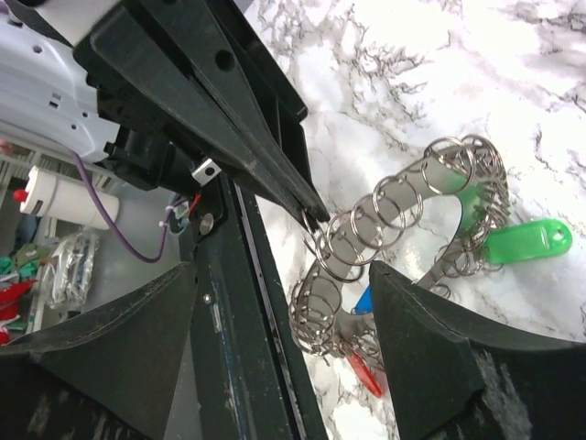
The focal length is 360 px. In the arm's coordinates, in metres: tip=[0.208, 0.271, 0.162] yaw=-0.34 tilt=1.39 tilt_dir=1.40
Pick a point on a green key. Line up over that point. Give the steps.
Green key: at (546, 237)
Where the gripper would land: (309, 279)
Offset right in the picture ≈ 0.081 m
Offset up in the picture ≈ 0.032 m
Picture right, in the arm's axes = (cos(yaw), sin(yaw)) = (cos(-0.34), sin(-0.34)) = (0.943, -0.333)
Picture up, in the arm's axes = (-sin(yaw), cos(yaw)) = (0.333, 0.943)
Move = offset right × picture right + offset up × picture up = 0.081 × (0.943, -0.333) + 0.032 × (0.333, 0.943) = (0.087, 0.003) m
Goal = tip + move = (0.208, 0.271) + (0.087, 0.003) = (0.295, 0.274) m
Distance to move = √(0.087² + 0.003²) = 0.087 m
Lined up before moving (within 0.02 m)? 0.087 ≥ 0.02, so no
